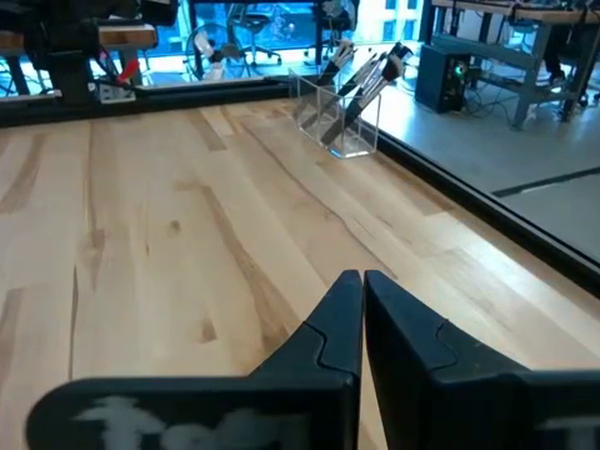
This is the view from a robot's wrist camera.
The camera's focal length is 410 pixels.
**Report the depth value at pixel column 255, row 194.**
Pixel column 255, row 194 appears at a camera distance of 439 mm.

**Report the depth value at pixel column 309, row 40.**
Pixel column 309, row 40 appears at a camera distance of 4663 mm.

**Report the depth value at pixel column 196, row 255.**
Pixel column 196, row 255 appears at a camera distance of 350 mm.

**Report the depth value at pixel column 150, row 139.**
Pixel column 150, row 139 appears at a camera distance of 575 mm.

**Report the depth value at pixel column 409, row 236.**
Pixel column 409, row 236 appears at a camera distance of 369 mm.

